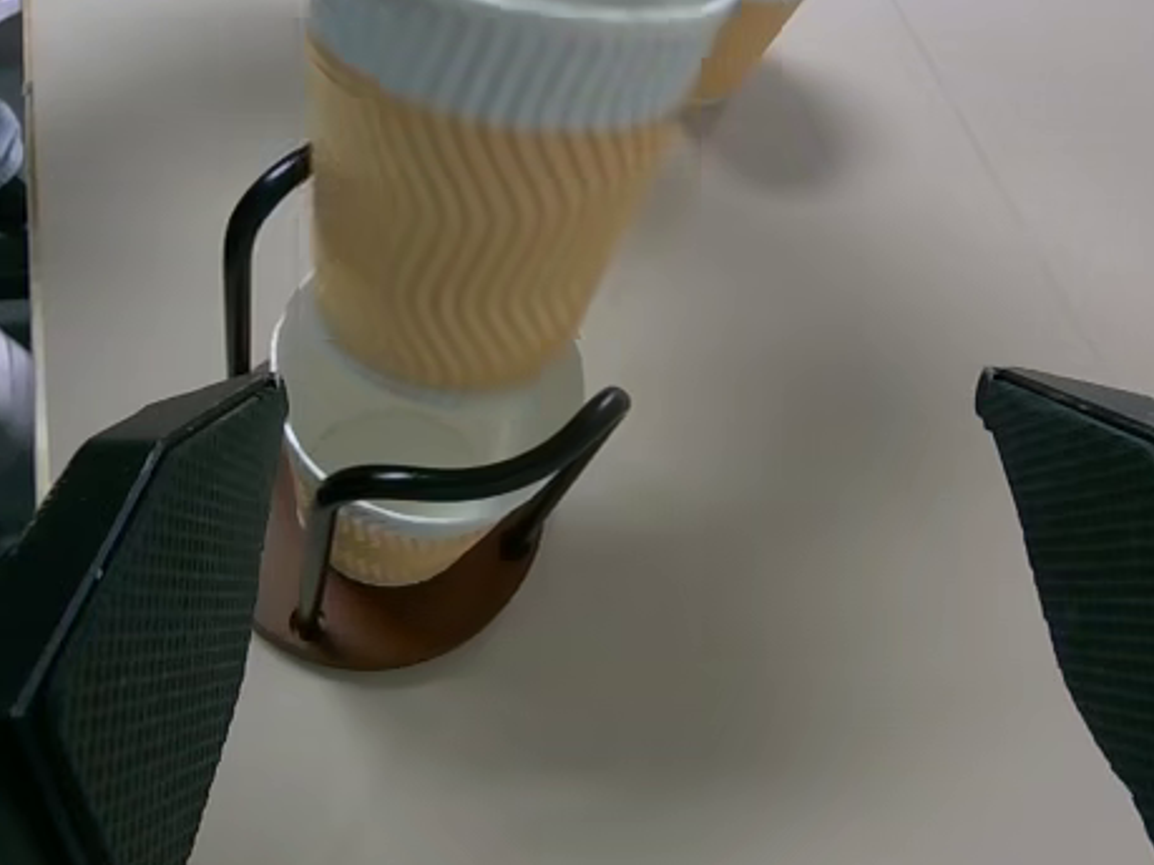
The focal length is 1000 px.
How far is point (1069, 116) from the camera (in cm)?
50.3
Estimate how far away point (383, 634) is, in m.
0.285
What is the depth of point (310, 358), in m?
0.208
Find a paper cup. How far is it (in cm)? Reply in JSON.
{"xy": [499, 91], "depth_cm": 13.9}
